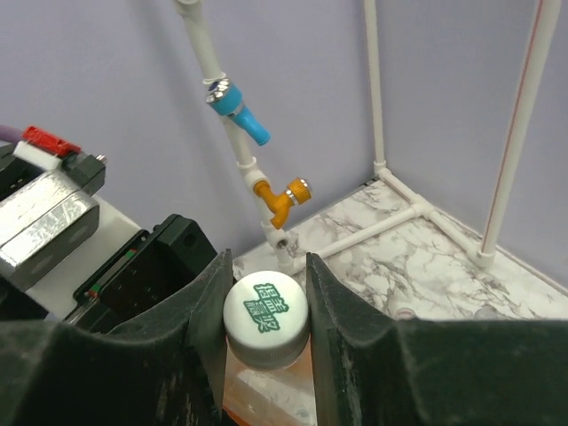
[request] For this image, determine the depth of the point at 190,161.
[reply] Along the camera's viewing axis, the point at 190,161 is 28.1 in out.
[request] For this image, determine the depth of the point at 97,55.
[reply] Along the camera's viewing axis, the point at 97,55 is 21.4 in out.
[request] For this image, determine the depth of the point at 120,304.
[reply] Along the camera's viewing axis, the point at 120,304 is 6.9 in out.
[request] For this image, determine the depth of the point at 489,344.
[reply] Along the camera's viewing axis, the point at 489,344 is 1.3 in out.
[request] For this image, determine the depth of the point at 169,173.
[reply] Along the camera's viewing axis, the point at 169,173 is 27.8 in out.
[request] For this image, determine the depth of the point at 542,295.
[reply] Along the camera's viewing axis, the point at 542,295 is 25.6 in out.
